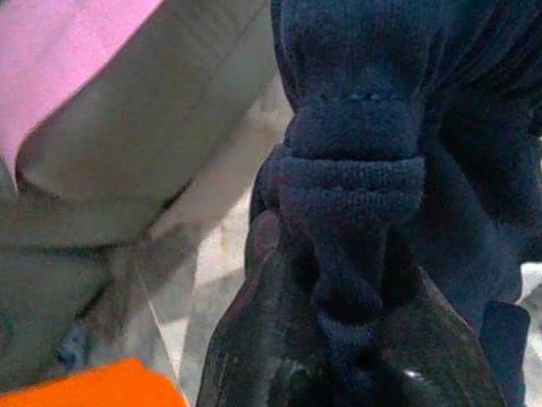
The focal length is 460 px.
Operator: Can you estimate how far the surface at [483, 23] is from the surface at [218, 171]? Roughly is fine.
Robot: around 0.96 m
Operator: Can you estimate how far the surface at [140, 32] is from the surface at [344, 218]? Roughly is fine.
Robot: around 0.70 m
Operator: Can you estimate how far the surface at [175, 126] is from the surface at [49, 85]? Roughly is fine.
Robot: around 0.21 m
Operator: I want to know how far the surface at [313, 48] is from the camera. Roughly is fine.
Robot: around 0.06 m
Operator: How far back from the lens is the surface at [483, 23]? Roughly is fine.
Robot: around 0.08 m
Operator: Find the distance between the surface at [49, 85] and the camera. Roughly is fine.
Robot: around 0.72 m
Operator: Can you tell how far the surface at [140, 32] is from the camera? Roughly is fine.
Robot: around 0.68 m
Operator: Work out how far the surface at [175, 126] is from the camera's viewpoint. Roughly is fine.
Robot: around 0.85 m
